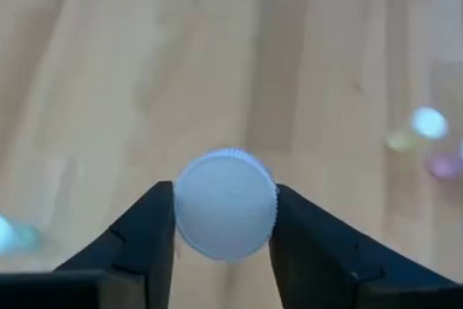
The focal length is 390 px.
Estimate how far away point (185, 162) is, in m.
0.341
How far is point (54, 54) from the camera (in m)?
0.371
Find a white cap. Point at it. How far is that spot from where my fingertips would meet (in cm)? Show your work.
Where the fingertips would meet: pixel (226, 205), depth ≈ 11.0 cm
White cap: pixel (226, 191), depth ≈ 9.4 cm
Ahead = object depth - fingertip depth = 9.4 - 11.0 = -1.6 cm
Right of the fingertips ≈ -0.1 cm
Down from the fingertips ≈ -0.6 cm
Total distance = √(ahead² + right² + down²) = √((-1.6)² + (-0.1)² + (-0.6)²) = 1.7 cm
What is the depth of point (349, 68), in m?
0.422
